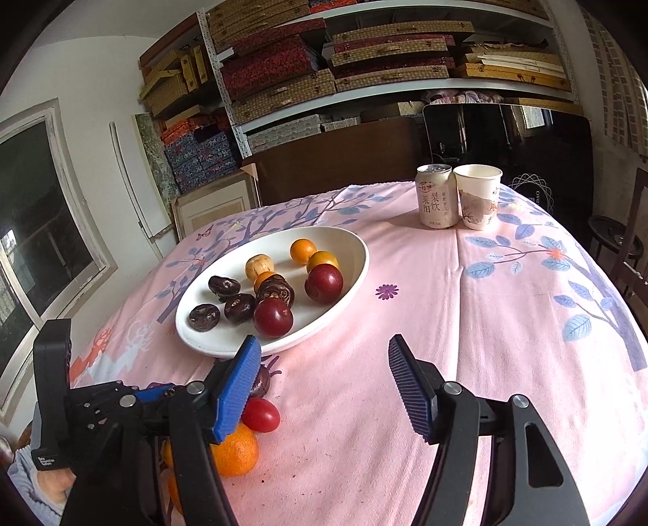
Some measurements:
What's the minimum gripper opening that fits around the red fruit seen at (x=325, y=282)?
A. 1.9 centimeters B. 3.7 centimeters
B. 3.7 centimeters
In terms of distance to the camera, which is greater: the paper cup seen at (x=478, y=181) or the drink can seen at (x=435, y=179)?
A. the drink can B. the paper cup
A. the drink can
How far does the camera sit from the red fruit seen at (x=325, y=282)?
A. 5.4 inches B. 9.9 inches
B. 9.9 inches
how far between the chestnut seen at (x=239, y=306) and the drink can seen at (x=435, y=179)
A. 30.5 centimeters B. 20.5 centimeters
A. 30.5 centimeters
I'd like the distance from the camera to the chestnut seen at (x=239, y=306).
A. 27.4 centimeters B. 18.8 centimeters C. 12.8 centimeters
A. 27.4 centimeters
